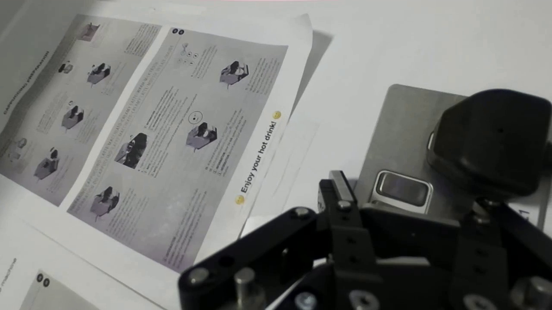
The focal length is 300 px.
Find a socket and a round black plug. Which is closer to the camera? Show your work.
Socket: pixel (423, 129), depth ≈ 17.5 cm
Round black plug: pixel (502, 149), depth ≈ 13.5 cm
Compare the depths: 13.5 < 17.5
Closer to the camera: round black plug
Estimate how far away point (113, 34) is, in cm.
28.5
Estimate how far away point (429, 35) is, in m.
0.20
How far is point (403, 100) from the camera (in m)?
0.18
